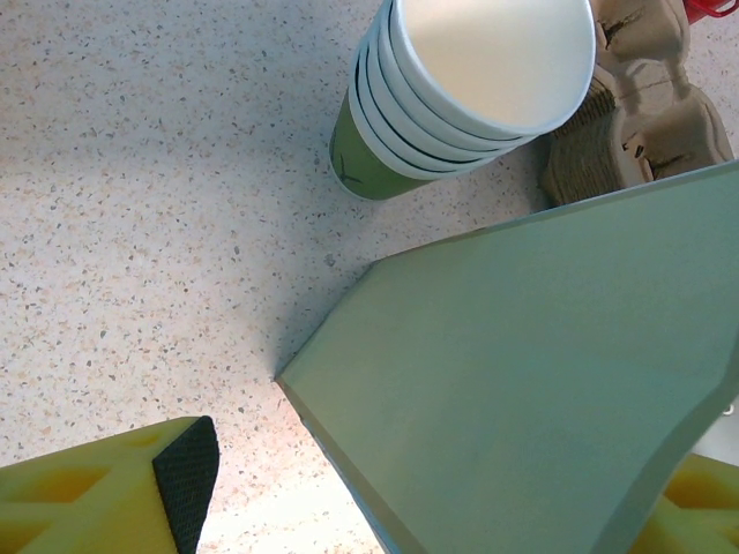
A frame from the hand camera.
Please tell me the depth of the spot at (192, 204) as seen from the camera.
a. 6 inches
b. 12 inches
b
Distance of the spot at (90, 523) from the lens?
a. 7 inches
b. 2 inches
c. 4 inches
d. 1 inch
b
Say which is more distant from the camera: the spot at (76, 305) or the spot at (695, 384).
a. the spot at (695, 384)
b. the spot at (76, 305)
b
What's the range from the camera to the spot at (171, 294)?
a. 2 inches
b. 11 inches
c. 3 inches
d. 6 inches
b
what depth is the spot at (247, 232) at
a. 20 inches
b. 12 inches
b
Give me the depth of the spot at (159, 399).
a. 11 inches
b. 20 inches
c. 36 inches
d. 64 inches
a
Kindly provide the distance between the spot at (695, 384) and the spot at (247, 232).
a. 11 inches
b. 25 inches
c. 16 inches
a
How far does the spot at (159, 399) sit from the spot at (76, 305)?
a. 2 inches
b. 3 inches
b
